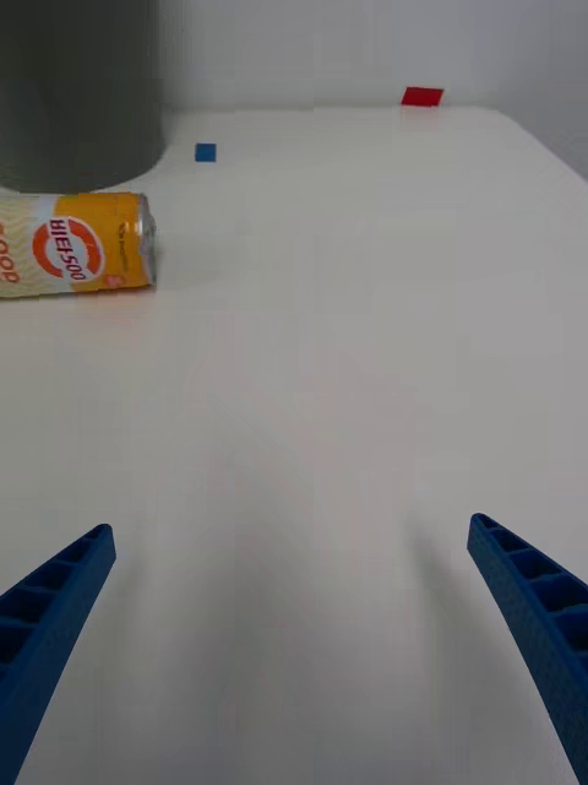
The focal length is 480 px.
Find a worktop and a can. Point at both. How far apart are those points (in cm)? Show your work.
Worktop: pixel (366, 368), depth ~ 25.9 cm
Can: pixel (77, 258), depth ~ 25.9 cm
Gap across the image ~ 16.8 cm
Depth gap = 25.9 - 25.9 = 0.0 cm
Total distance = sqrt(gap across the image**2 + depth gap**2) = sqrt(16.8**2 + 0.0**2) = 16.8 cm
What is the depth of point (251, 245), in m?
0.333
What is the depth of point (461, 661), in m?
0.167
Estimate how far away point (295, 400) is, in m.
0.243
